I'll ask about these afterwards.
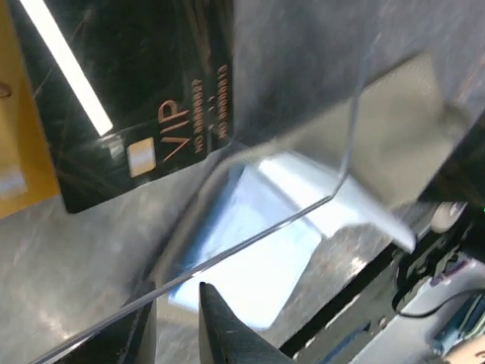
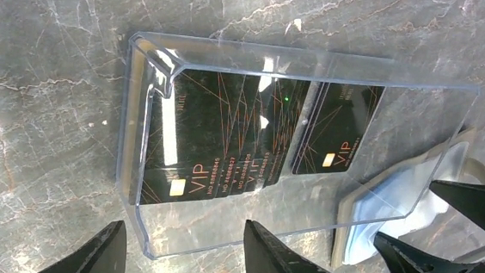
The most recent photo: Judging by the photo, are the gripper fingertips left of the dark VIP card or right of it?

left

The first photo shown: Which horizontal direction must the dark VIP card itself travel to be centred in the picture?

right

